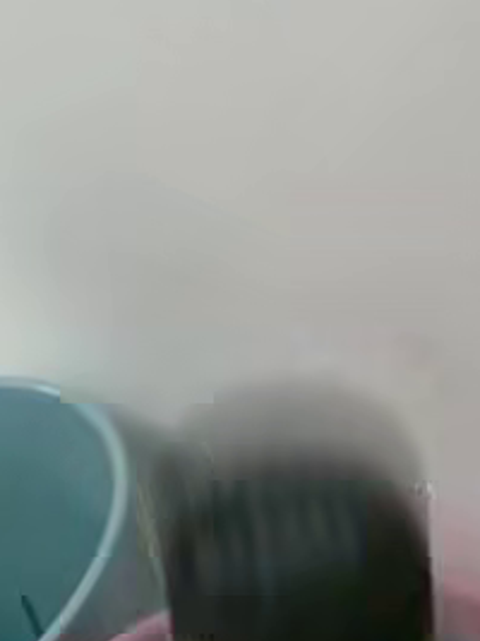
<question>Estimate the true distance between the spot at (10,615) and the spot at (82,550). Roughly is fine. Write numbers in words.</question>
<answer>Five centimetres</answer>
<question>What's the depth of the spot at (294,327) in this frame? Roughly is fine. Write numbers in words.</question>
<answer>Twenty-six centimetres</answer>
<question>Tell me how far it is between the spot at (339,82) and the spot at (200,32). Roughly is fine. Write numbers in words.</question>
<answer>Four centimetres</answer>
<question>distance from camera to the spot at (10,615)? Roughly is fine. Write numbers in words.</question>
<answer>Thirty-eight centimetres</answer>
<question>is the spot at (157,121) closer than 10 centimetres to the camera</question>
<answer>No</answer>
